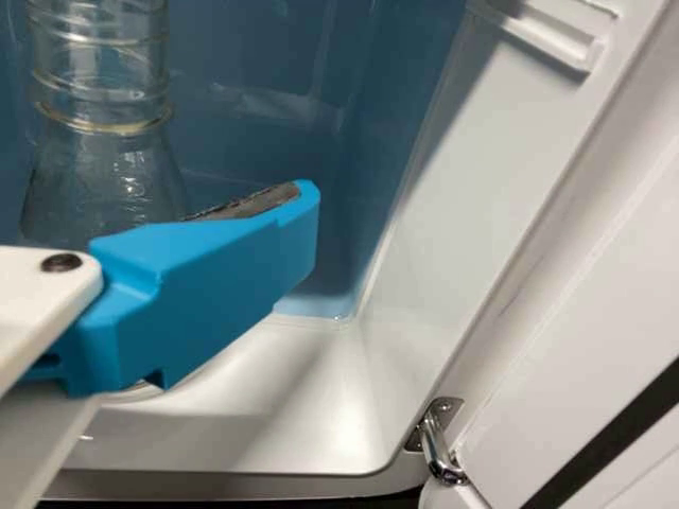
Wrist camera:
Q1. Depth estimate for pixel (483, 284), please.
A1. 13.4 centimetres

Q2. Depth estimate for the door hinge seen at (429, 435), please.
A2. 16.6 centimetres

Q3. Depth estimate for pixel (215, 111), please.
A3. 29.1 centimetres

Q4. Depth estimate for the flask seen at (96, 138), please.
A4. 12.8 centimetres

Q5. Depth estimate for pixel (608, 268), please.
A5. 11.1 centimetres

